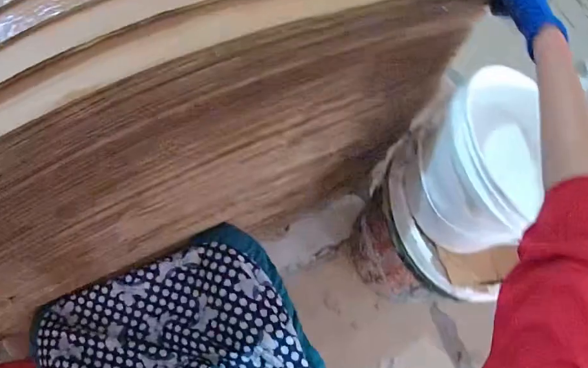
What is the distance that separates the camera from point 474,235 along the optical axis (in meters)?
0.489

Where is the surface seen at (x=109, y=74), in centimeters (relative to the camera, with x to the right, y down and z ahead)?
(-13.8, -9.0, 27.8)

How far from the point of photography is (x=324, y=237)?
91.3 centimetres

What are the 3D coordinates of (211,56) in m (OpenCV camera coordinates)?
(-0.064, -0.107, 0.314)

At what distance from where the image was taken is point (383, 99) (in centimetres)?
56.7

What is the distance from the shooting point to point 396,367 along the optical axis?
82.7 cm

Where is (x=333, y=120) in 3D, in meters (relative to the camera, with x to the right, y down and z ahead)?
(0.057, -0.088, 0.548)

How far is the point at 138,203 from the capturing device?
18.09 inches

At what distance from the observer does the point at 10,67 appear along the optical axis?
0.813 feet

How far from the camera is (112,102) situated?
29.4cm

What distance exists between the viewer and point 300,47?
0.365 m

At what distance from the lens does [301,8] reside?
33.3 cm
